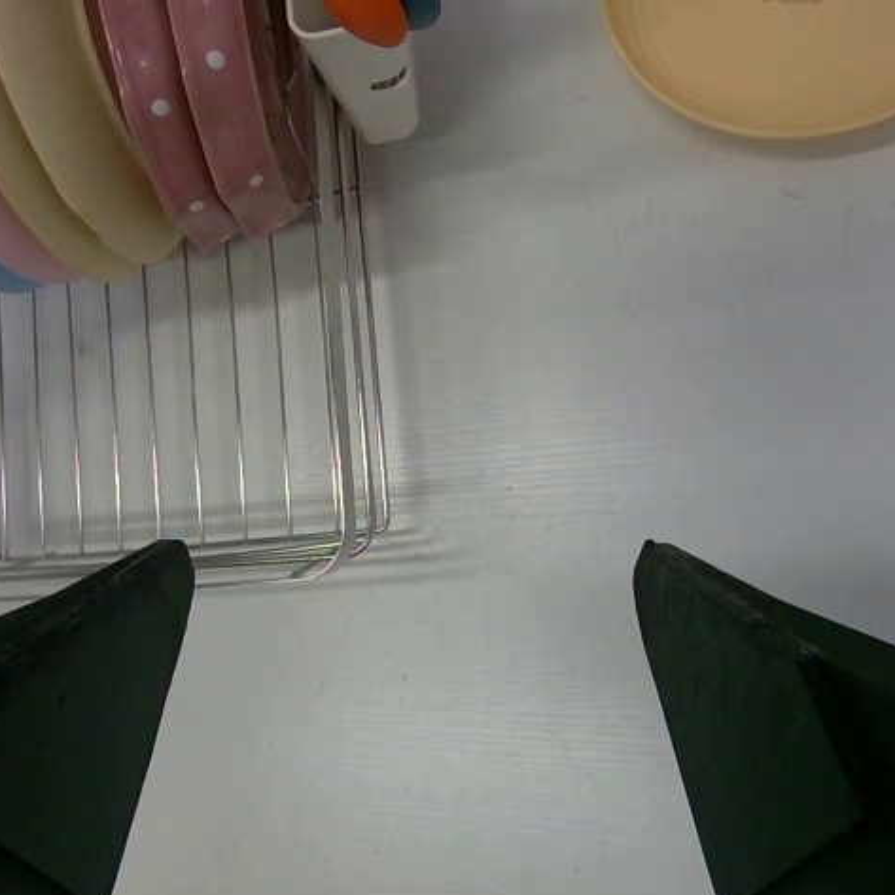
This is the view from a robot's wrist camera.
Query: Hey, is the rack seen at column 50, row 430 off to the left of your fingertips? (Y/N)
Result: Y
Query: Hey, can you tell whether the gripper is left or right of the plate seen at column 752, row 67 in this picture?
Result: left
Query: The rack seen at column 50, row 430 won't move. To reach it, does the plate seen at column 752, row 67 go up or down in the image?
Result: down
